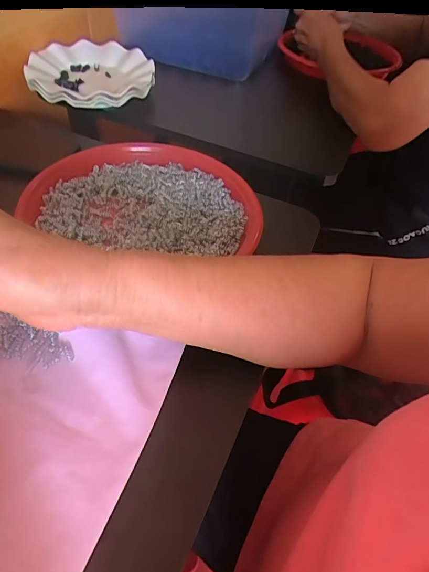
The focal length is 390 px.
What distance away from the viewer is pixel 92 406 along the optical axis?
28.4 cm

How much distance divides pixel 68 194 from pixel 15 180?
3.28 inches

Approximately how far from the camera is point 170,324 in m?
0.266

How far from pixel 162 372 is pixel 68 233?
17.3cm

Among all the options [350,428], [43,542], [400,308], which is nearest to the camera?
[43,542]

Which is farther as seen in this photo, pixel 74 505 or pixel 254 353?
pixel 254 353

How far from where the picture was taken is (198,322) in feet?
0.878

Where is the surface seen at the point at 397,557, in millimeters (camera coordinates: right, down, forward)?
(83, 123, 178)

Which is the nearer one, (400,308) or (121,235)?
(400,308)

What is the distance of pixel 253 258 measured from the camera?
0.296 m

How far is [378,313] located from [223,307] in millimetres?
119

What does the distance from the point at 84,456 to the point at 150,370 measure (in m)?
0.075

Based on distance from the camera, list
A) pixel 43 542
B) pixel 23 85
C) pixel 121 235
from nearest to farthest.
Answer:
pixel 43 542 → pixel 121 235 → pixel 23 85

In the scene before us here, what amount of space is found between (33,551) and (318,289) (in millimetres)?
243

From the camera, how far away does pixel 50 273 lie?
8.64 inches

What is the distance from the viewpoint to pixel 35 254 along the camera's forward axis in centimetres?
21.8

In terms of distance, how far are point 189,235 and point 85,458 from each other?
22.4 centimetres

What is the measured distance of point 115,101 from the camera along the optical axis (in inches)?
21.21

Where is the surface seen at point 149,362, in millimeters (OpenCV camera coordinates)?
(-51, 60, 311)

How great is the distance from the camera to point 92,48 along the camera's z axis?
0.623 meters

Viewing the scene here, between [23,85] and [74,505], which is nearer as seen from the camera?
[74,505]

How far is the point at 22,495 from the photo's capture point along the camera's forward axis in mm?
243

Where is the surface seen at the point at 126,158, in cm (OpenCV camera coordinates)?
(-10.6, -15.3, 47.3)
